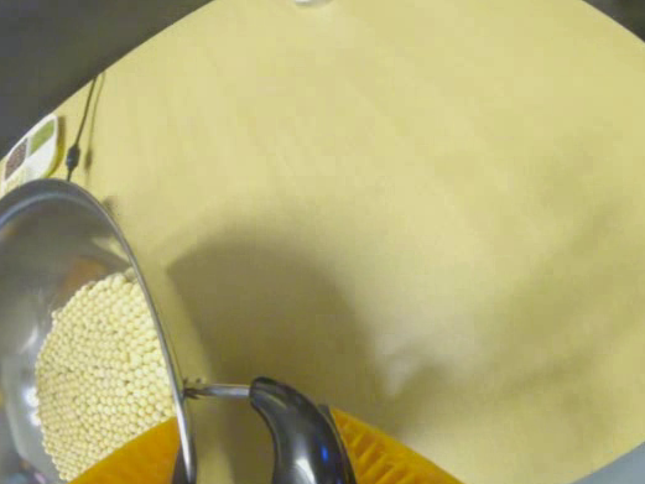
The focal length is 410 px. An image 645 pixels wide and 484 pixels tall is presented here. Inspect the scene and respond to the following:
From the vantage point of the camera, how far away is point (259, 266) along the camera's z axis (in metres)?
0.33

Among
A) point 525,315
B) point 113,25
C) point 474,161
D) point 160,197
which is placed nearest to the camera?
point 525,315

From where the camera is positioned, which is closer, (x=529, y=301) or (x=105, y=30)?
(x=529, y=301)

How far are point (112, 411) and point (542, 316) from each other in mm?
290

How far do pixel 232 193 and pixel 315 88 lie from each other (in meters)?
0.15

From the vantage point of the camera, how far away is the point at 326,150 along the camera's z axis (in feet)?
1.16

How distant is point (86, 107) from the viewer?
0.54 meters

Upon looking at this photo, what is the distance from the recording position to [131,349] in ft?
0.67

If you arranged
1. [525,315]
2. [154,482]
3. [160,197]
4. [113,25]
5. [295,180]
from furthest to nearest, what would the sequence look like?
1. [113,25]
2. [160,197]
3. [295,180]
4. [525,315]
5. [154,482]

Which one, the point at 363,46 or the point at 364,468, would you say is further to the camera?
the point at 363,46

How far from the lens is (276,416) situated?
0.346 ft

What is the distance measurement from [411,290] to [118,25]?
0.62 m

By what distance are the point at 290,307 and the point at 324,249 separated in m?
0.06

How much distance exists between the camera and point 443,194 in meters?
0.30

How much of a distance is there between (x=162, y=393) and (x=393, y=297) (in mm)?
174

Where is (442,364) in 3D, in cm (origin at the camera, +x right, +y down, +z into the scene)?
(8.6, 9.4, 25.6)

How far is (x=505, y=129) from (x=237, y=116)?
10.83 inches

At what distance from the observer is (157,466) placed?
0.294 feet

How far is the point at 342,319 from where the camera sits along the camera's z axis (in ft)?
0.96

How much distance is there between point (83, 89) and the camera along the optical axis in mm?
571

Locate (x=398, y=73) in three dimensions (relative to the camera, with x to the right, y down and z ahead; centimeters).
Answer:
(8.1, -18.8, 36.0)

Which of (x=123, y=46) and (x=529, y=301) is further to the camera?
(x=123, y=46)

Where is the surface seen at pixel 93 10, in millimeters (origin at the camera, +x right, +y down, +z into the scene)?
(-333, -420, 442)
